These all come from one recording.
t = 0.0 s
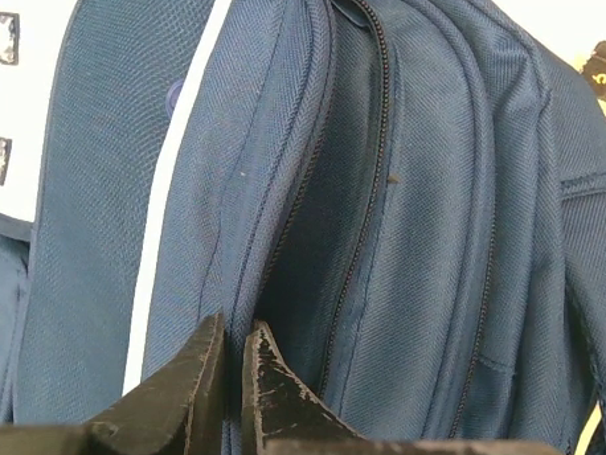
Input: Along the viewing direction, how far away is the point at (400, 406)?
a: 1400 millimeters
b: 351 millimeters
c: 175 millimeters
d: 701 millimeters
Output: c
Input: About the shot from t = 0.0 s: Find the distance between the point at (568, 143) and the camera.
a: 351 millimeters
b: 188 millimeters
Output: b
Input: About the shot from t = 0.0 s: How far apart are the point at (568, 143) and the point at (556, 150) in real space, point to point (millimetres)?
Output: 6 millimeters
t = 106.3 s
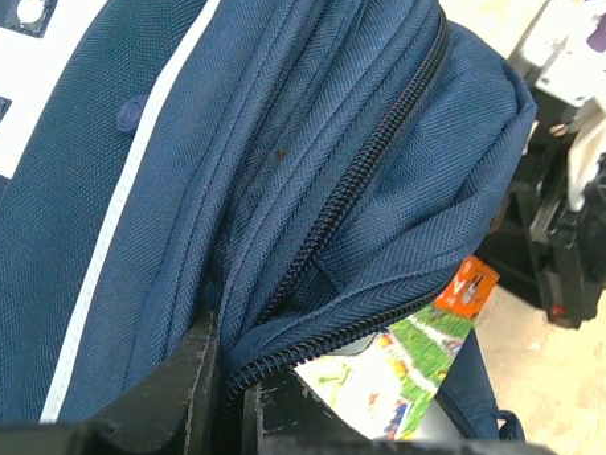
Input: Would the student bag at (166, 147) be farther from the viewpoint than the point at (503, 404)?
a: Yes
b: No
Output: b
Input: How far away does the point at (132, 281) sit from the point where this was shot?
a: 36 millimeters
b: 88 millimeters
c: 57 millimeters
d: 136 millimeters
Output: d
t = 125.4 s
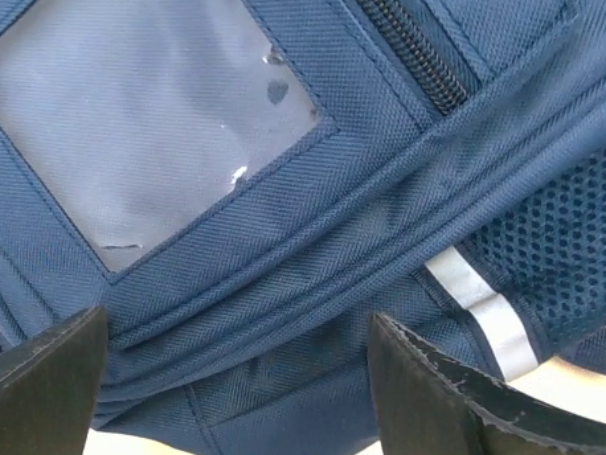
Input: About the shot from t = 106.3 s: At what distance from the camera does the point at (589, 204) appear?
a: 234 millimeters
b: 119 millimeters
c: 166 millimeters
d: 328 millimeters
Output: a
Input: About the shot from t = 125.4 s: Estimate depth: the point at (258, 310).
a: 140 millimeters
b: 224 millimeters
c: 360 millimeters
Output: a
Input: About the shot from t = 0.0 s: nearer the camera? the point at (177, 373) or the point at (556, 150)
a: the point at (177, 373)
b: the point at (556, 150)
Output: a
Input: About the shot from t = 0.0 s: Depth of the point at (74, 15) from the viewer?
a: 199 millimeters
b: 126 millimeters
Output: a
